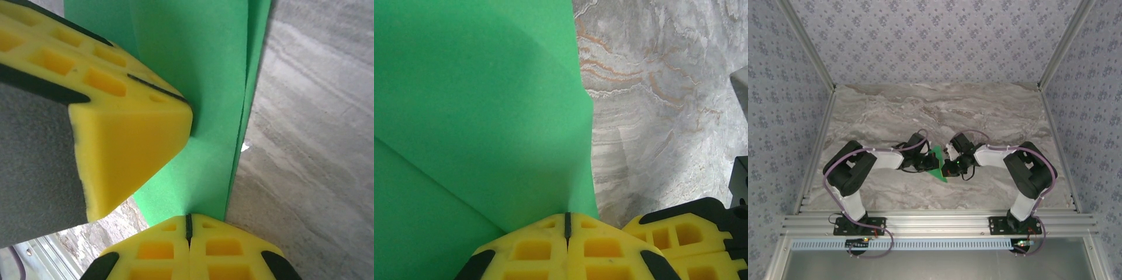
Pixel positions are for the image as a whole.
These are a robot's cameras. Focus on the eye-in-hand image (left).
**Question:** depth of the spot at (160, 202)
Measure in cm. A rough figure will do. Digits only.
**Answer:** 10

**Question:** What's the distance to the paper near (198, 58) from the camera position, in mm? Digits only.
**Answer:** 68

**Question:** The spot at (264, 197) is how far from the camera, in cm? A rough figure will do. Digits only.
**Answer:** 7

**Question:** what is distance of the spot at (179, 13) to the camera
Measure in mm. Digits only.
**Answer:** 67

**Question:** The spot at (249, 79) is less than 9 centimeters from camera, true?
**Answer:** Yes.

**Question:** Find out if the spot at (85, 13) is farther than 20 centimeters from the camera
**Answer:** No.

